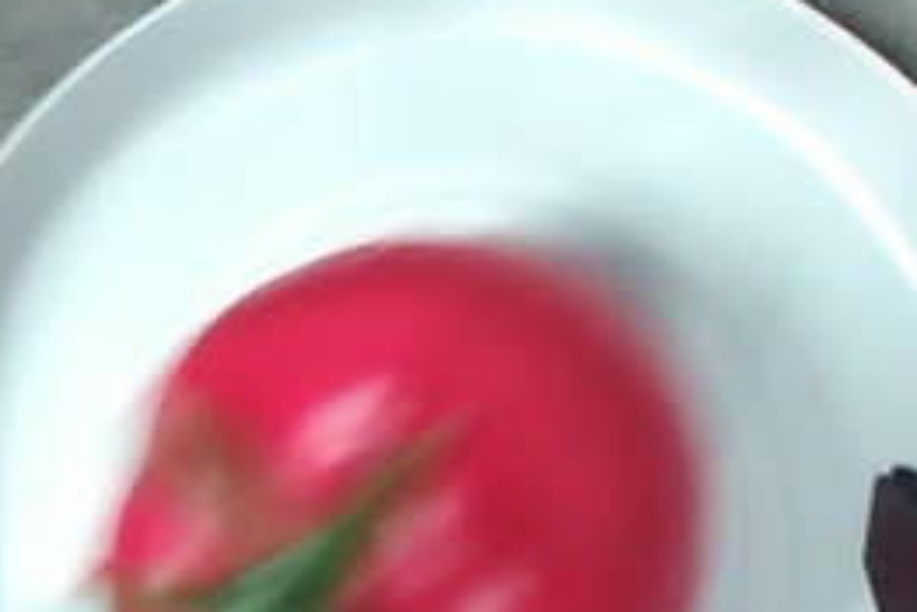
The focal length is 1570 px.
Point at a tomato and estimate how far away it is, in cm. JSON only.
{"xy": [407, 550], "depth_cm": 18.0}
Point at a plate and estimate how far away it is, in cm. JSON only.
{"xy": [607, 99], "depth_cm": 25.2}
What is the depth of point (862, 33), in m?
0.25
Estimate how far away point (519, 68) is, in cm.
25.7
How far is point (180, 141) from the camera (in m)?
0.27
